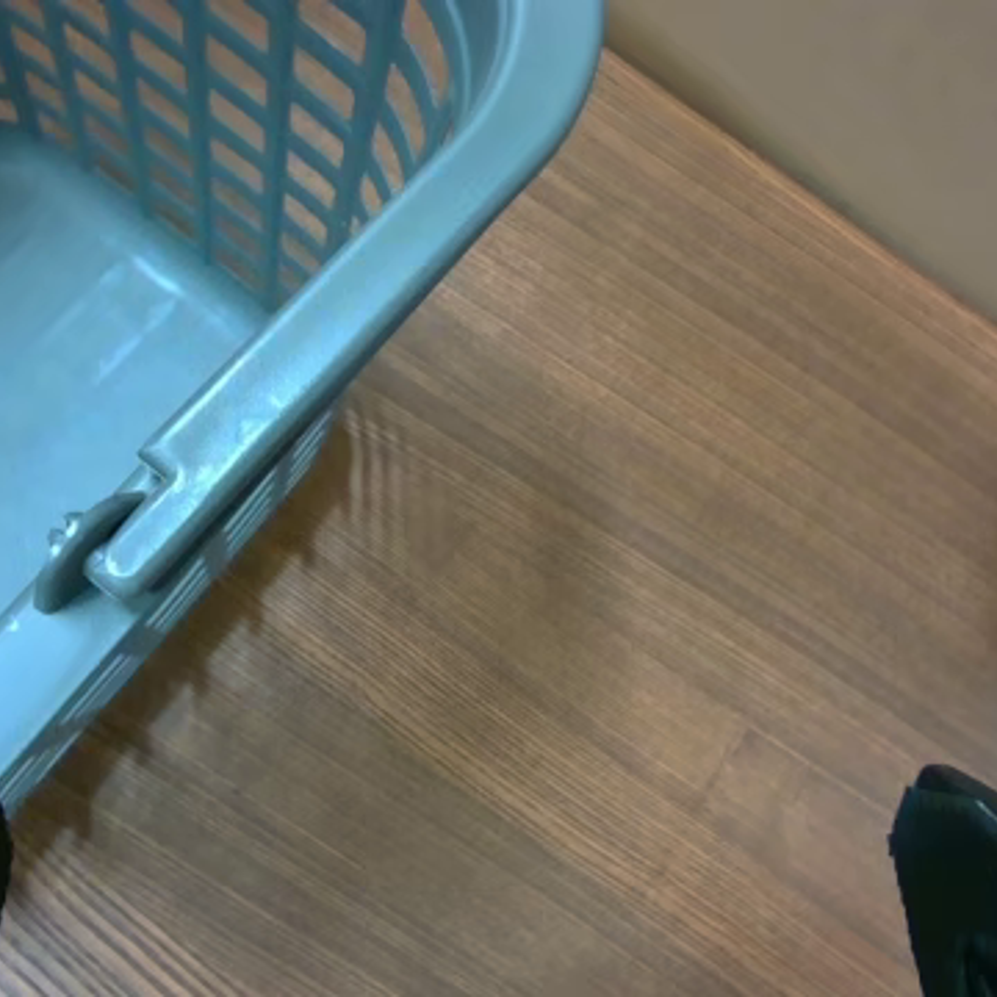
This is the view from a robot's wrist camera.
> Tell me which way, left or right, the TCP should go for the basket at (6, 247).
Left
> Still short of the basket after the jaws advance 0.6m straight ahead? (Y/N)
N
